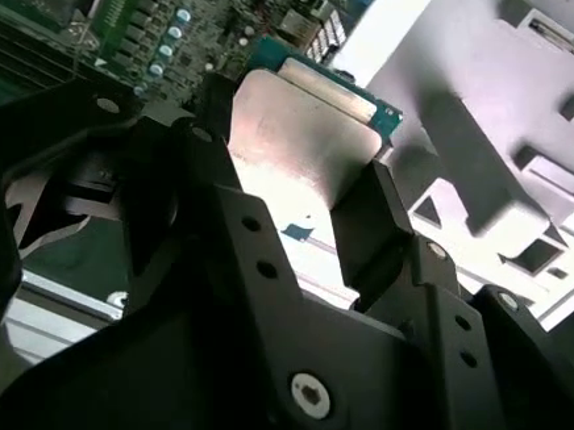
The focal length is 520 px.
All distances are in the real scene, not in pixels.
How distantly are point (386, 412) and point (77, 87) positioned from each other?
0.09 metres

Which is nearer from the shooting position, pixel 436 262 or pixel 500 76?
pixel 436 262

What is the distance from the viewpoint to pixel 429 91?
369 millimetres

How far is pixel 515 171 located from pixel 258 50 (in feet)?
1.08

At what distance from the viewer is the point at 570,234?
456 millimetres

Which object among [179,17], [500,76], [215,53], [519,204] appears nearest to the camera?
[519,204]

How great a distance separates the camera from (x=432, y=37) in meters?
0.35

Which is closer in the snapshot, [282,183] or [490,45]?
[282,183]

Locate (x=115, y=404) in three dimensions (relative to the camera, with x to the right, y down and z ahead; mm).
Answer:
(-20, 22, 61)

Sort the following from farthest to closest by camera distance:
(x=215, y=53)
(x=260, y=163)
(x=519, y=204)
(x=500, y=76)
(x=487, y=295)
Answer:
1. (x=500, y=76)
2. (x=215, y=53)
3. (x=519, y=204)
4. (x=260, y=163)
5. (x=487, y=295)

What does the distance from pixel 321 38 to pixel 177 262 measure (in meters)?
0.22

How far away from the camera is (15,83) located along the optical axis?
340mm

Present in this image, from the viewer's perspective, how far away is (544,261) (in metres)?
0.41

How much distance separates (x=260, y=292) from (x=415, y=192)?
1.057ft

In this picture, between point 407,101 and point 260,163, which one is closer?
point 260,163

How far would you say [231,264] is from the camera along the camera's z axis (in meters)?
0.08

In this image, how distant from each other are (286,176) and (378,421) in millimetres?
89

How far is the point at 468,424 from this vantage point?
0.251 feet

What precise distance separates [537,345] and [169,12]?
28.8cm

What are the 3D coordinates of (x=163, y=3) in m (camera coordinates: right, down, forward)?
(-0.077, -0.133, 0.314)

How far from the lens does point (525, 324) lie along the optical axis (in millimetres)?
113

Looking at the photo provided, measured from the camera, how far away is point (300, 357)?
7.0 cm

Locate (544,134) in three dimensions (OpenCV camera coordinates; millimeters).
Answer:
(189, -59, 390)
